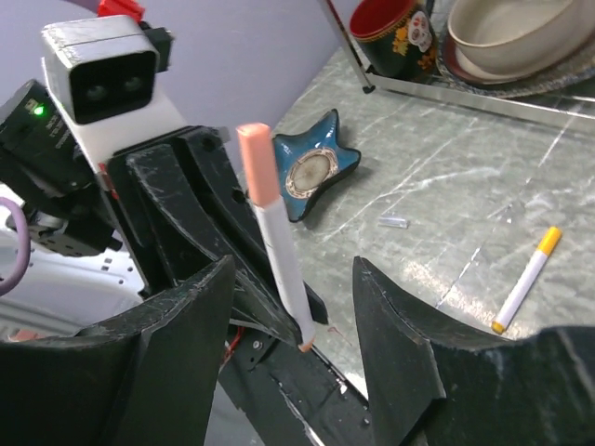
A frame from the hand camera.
[INFO] end effector advance needed to reach the orange cap at (257,149): 0.025 m
[INFO] side offset from the gripper to the orange cap at (257,149): left by 0.012 m
